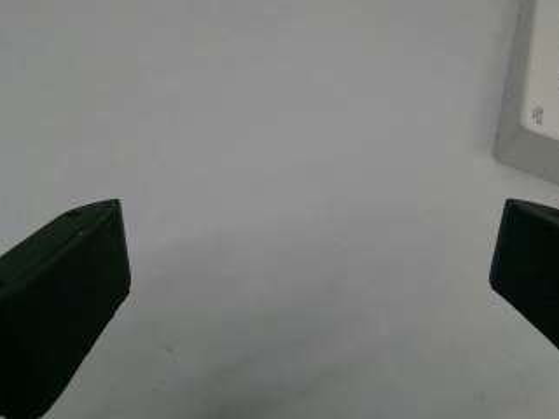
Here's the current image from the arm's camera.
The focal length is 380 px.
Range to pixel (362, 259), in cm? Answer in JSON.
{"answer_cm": 15.4}

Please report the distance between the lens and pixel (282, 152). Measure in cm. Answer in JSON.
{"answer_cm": 18.5}

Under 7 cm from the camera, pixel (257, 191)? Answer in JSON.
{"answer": false}

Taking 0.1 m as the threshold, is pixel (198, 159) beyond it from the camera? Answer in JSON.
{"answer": true}

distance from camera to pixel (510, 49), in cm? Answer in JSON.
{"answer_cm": 27.0}

